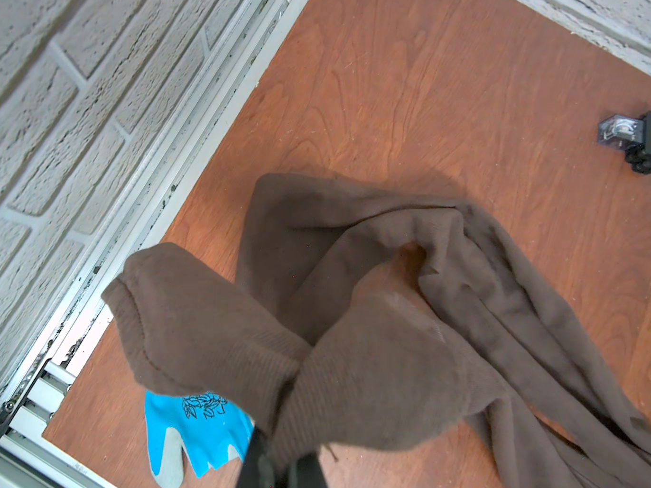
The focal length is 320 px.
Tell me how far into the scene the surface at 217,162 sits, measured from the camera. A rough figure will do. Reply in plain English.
I'd estimate 35 cm.
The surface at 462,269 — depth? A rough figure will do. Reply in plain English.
The surface at 462,269 sits about 39 cm away.
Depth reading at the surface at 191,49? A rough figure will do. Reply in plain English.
I'd estimate 35 cm.
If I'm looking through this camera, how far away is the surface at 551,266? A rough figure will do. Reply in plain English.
It's about 41 cm away.
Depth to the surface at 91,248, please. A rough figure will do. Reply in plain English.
Approximately 34 cm.
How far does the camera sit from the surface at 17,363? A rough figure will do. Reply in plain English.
32 cm or so.
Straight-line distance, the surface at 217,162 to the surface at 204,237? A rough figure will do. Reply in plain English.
It comes to 8 cm.
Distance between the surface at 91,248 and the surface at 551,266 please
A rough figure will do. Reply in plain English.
It comes to 54 cm.
